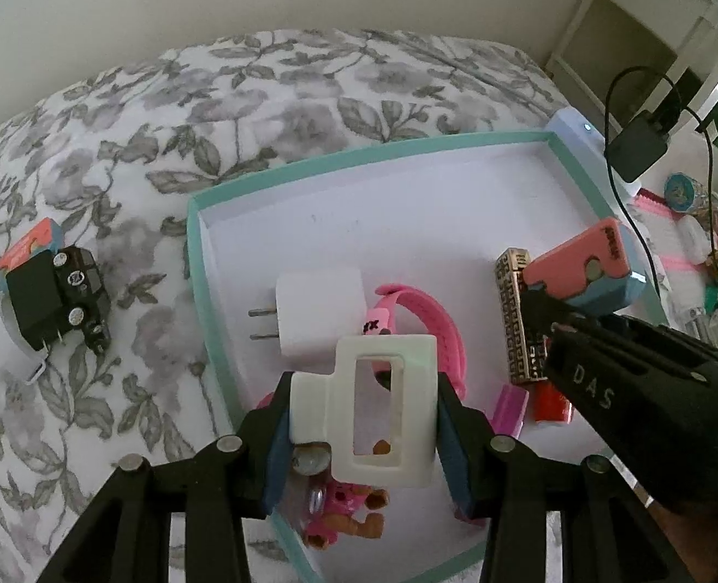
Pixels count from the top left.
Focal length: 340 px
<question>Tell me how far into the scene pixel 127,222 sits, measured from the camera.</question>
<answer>18.9 cm</answer>
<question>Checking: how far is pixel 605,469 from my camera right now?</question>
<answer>6.0 cm</answer>
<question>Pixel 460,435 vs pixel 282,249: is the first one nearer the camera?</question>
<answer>Yes</answer>
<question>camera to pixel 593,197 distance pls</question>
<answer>22.4 cm</answer>
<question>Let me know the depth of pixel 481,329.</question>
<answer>18.9 cm</answer>
